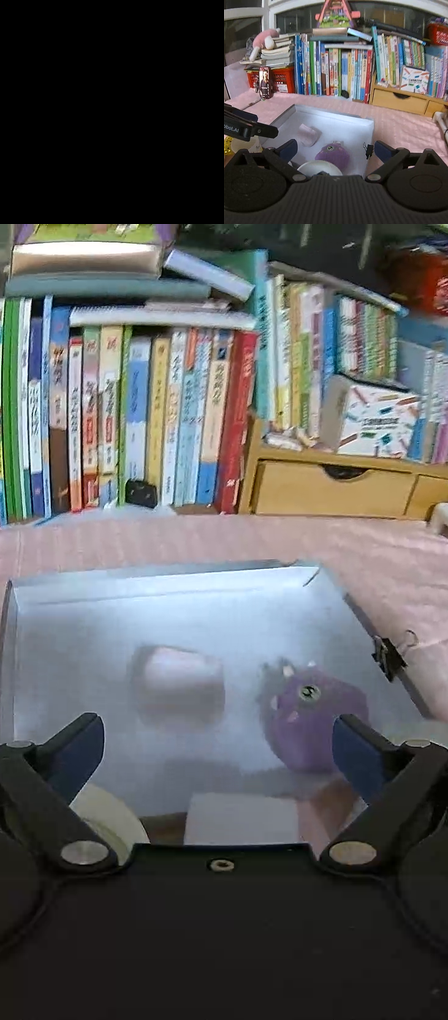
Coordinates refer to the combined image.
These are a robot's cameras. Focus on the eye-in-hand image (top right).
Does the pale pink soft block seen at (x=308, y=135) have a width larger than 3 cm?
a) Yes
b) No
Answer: a) Yes
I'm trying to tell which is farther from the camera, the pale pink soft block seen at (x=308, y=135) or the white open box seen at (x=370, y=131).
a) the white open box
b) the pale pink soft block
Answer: a) the white open box
